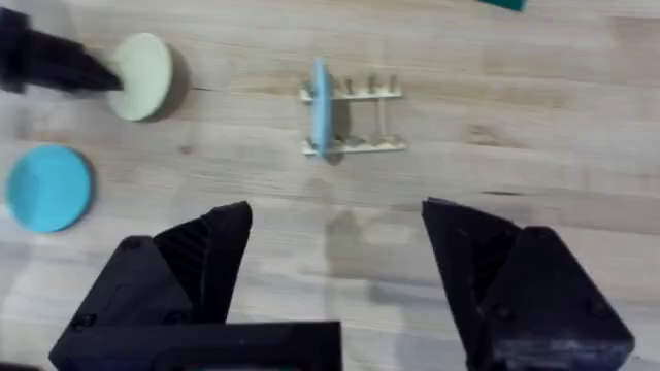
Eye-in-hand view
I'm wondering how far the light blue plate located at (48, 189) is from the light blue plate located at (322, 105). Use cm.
39.3
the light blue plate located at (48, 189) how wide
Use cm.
11.8
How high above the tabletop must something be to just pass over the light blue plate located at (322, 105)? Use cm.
11.9
